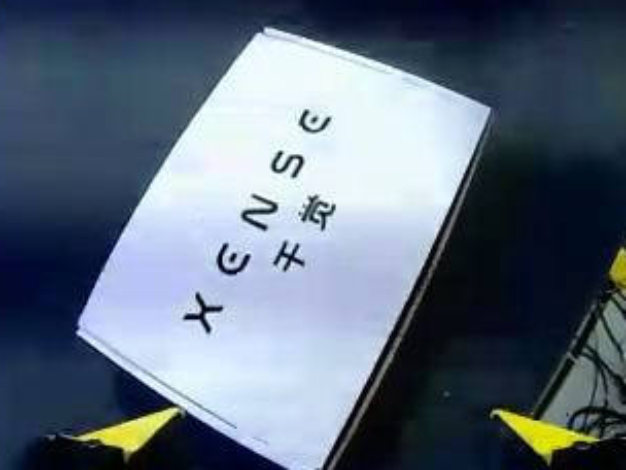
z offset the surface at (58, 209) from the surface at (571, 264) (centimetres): 4.5
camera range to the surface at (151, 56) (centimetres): 29.1
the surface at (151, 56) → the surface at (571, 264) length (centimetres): 31.6
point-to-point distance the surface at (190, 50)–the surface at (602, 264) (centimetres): 30.8
